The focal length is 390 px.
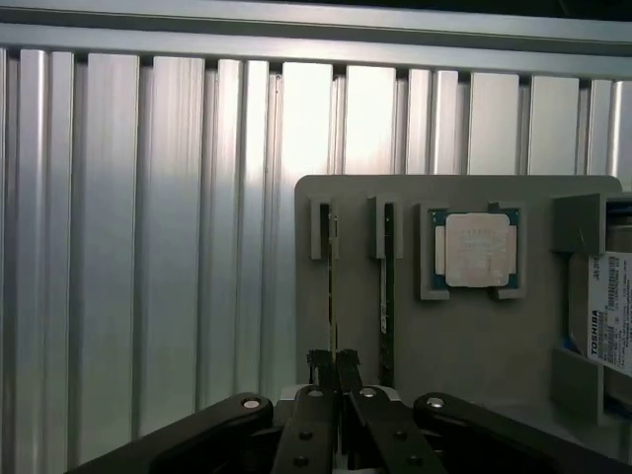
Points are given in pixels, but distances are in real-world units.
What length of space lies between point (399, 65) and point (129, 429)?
283 millimetres

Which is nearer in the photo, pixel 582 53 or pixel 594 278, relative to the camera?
pixel 594 278

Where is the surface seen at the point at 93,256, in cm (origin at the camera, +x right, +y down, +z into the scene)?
(-13.7, 0.9, 23.8)

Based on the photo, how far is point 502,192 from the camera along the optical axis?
0.779 feet

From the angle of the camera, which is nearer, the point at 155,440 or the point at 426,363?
the point at 155,440

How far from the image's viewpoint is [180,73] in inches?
9.38

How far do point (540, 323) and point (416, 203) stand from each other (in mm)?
109

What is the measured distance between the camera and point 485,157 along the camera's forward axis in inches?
9.66

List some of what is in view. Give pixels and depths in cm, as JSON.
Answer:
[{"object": "holder", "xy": [474, 346], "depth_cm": 23.8}, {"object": "ram", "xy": [333, 286], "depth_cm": 22.9}]

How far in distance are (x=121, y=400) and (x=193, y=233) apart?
11.3 cm

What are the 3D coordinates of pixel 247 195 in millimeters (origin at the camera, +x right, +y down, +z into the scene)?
(-42, -29, 241)

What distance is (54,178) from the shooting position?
23.6 centimetres

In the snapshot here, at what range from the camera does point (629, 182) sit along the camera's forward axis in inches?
9.80

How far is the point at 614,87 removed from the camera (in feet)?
0.818

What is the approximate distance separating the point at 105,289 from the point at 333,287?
0.141 metres

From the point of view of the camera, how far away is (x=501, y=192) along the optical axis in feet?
0.779

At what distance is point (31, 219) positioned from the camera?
0.236 m
